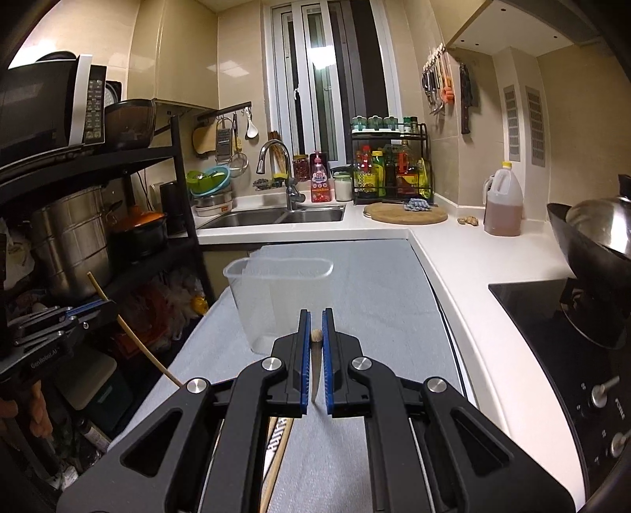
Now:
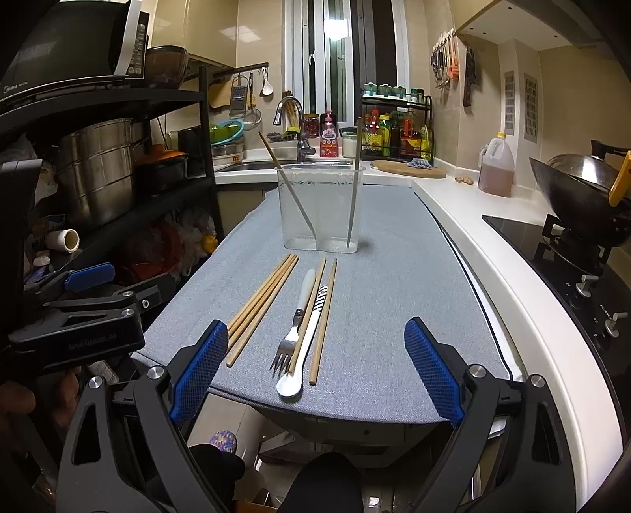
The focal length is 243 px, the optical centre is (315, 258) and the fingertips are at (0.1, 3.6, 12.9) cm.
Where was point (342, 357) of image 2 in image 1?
[291, 505]
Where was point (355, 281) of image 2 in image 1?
[321, 407]
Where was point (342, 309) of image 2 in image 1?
[300, 449]
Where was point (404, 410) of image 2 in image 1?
out of view
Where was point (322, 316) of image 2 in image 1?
[277, 457]
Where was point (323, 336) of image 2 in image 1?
[274, 481]
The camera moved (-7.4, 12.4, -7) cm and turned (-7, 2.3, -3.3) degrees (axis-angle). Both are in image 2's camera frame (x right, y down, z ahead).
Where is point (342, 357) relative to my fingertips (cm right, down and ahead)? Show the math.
Match in image 1: (291, 505)
Lens distortion: too large to triangulate
Estimated depth ~ 24.5 cm
Right of the camera ~ 2.9 cm
Down from the camera ~ 10.7 cm
Offset = (right, down, depth) - fingertips = (2.9, 10.7, 24.5) - (0.1, 3.6, 12.9) = (2.8, 7.1, 11.6) cm
If I closed now, would that point be between the fingertips? no
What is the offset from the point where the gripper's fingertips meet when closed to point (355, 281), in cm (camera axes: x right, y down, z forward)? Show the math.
Match in image 1: (321, 407)
Lens distortion: too large to triangulate
Estimated depth ~ 36.6 cm
Right of the camera = (x - centre x) * depth / focal length = (355 - 315) * 36.6 / 243 = 6.0 cm
Down from the camera = (y - centre y) * depth / focal length = (281 - 258) * 36.6 / 243 = 3.5 cm
Offset = (right, down, depth) - fingertips = (6.0, 3.5, 36.6) - (0.1, 3.6, 12.9) = (5.9, -0.1, 23.7) cm
If I closed now, would that point be between the fingertips? no
